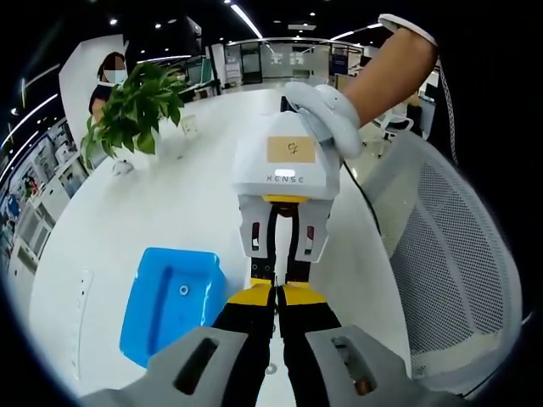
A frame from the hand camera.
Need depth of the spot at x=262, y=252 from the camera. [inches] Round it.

It's 6 in away.

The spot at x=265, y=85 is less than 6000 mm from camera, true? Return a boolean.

true

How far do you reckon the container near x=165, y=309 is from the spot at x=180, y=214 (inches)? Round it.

Estimated: 8 in.

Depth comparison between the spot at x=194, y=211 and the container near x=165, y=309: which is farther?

The spot at x=194, y=211.

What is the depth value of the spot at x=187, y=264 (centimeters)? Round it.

I'd estimate 22 cm.

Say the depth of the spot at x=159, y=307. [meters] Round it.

Roughly 0.19 m.

